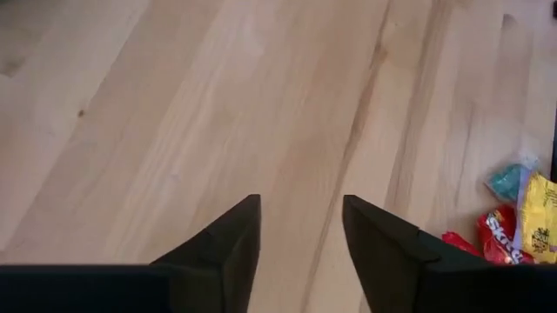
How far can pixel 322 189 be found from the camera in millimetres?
224

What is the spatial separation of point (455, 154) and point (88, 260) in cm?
30.8

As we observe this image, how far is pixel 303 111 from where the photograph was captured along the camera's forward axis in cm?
23.2

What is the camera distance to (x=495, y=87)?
0.975ft

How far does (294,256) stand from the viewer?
209mm

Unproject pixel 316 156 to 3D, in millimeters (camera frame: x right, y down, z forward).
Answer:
(29, -2, 228)

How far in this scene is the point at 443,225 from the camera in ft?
0.815

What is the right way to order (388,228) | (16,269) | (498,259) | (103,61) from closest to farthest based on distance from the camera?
(16,269) < (388,228) < (103,61) < (498,259)

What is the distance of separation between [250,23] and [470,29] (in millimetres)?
243

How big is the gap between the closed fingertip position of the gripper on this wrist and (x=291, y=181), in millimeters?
109

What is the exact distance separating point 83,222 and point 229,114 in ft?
0.392

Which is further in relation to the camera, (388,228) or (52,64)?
(52,64)

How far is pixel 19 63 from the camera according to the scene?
7.21 inches

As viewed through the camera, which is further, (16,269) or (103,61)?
(103,61)

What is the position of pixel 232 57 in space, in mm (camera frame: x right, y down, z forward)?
(-38, -81, 224)

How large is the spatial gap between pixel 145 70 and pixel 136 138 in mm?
51

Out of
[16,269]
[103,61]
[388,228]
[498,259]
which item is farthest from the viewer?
[498,259]

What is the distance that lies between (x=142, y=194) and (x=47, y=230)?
57 mm

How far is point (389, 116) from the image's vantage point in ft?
0.834

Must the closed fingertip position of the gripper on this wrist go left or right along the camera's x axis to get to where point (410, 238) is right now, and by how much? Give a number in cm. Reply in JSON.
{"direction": "right", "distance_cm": 2.2}

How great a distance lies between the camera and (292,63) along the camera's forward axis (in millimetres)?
237

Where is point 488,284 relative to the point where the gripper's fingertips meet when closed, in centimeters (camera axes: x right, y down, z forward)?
(2.1, 0.0, -6.7)

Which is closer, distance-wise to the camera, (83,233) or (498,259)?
(83,233)

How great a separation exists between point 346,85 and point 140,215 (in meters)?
0.192

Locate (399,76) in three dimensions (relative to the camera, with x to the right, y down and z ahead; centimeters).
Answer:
(11.3, -7.9, 26.6)

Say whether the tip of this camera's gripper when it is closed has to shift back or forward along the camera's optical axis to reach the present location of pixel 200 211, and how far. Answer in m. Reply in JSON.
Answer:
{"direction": "forward", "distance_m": 0.087}

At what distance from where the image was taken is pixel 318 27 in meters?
0.251
